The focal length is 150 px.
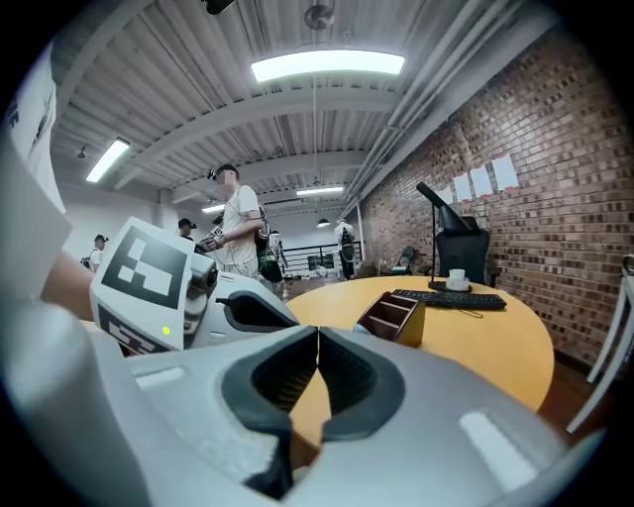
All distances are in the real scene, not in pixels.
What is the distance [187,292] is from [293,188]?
494.3 cm

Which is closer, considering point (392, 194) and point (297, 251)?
point (392, 194)

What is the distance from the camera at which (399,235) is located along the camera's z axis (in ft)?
9.423

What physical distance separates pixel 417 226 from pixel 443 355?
2.547m

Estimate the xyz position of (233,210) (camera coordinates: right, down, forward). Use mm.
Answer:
(-706, -344, 1109)

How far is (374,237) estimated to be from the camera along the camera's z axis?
4.179m

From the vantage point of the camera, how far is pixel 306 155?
9.393 ft

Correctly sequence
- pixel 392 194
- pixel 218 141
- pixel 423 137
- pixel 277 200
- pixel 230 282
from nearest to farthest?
pixel 230 282
pixel 423 137
pixel 218 141
pixel 392 194
pixel 277 200

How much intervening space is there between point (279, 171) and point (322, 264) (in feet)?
9.990

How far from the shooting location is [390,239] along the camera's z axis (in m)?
3.272

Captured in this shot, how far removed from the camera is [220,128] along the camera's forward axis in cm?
140.0

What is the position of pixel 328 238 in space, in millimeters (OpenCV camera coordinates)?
(317, -477, 5042)

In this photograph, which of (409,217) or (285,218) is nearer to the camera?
(409,217)

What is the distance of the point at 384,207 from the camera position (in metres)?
3.317

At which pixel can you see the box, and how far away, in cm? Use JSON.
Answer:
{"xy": [394, 317], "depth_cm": 31.1}

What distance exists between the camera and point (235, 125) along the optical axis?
4.706 feet

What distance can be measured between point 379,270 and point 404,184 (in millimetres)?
2344

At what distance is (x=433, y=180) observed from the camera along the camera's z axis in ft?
5.525
